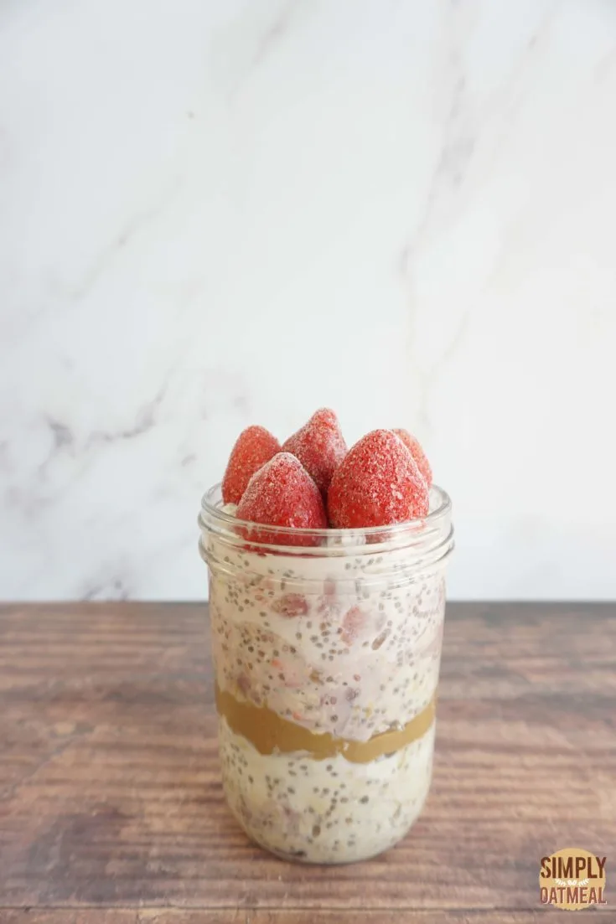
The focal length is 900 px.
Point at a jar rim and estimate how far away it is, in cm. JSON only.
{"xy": [336, 533], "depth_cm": 27.7}
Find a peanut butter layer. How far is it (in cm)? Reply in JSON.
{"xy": [313, 742], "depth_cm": 29.1}
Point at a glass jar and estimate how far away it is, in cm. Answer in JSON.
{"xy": [327, 678], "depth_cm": 28.5}
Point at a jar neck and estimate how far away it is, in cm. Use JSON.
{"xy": [333, 543], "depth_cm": 27.8}
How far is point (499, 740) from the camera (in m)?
0.366
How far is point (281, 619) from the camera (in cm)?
28.4
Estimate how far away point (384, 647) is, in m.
0.289
